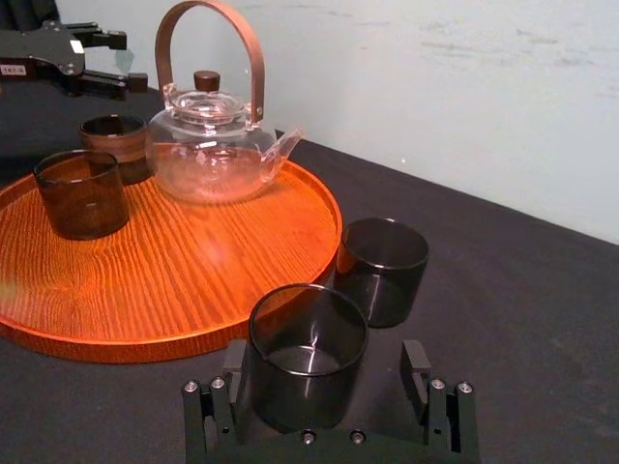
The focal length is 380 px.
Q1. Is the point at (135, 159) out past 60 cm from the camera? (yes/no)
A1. No.

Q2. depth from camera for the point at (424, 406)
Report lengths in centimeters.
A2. 14.9 cm.

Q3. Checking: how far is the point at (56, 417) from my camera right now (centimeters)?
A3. 21.1 cm.

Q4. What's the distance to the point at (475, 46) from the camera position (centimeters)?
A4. 42.3 cm.

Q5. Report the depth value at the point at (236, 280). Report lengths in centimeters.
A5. 31.0 cm.

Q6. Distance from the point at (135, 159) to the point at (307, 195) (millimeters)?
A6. 191 mm.

